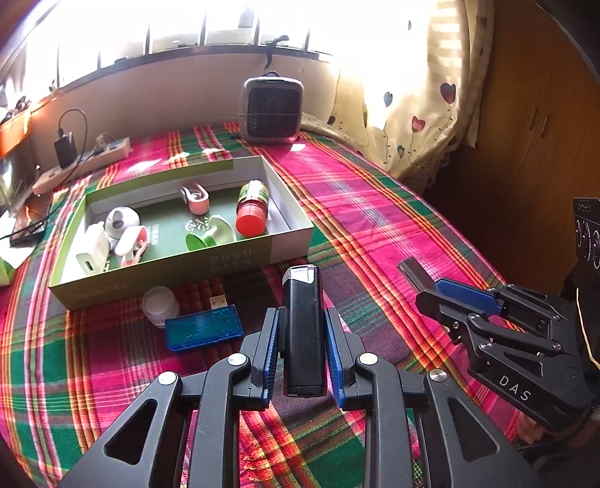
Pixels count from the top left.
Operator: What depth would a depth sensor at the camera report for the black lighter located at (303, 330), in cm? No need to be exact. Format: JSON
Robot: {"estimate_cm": 10}
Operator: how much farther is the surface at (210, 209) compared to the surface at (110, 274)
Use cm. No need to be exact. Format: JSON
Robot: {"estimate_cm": 11}
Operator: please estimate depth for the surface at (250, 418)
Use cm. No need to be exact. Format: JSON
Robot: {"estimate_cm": 11}
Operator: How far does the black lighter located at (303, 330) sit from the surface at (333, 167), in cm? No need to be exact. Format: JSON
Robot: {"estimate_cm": 33}
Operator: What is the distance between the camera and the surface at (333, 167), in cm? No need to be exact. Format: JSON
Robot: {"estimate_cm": 37}
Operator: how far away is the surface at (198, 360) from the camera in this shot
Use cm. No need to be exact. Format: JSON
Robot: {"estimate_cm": 13}
